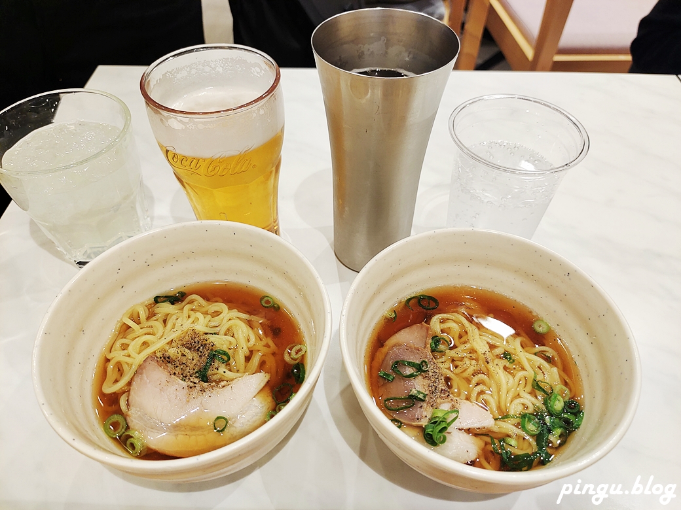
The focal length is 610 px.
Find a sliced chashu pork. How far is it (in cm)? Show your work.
Pixel: (193, 410)
Edge pixels: (128, 408), (271, 408)
Span in pixels = 271 - 128 = 143 px
Physical span ≈ 6.5 cm
Distance from the camera = focal length × physical span / span in pixels = 610 × 6.5 / 143 = 27.7 cm
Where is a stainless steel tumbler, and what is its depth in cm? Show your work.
Pixel: (379, 118)
Edge pixels: (359, 269), (389, 10)
Span in pixels = √((389 - 359)² + (269 - 10)²) = 261 px
Physical span ≈ 13.3 cm
Distance from the camera = focal length × physical span / span in pixels = 610 × 13.3 / 261 = 31.1 cm
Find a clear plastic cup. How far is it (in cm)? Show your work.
Pixel: (509, 161)
Edge pixels: (467, 225), (549, 104)
Span in pixels = √((549 - 467)² + (225 - 104)²) = 146 px
Physical span ≈ 9.0 cm
Distance from the camera = focal length × physical span / span in pixels = 610 × 9.0 / 146 = 37.6 cm
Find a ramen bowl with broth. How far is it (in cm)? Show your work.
Pixel: (492, 351)
Edge pixels: (347, 295), (629, 422)
Span in pixels = √((629 - 347)² + (422 - 295)²) = 309 px
Physical span ≈ 14.5 cm
Distance from the camera = focal length × physical span / span in pixels = 610 × 14.5 / 309 = 28.6 cm
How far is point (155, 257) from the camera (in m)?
0.301
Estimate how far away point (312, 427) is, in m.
0.299
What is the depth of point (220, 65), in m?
0.347
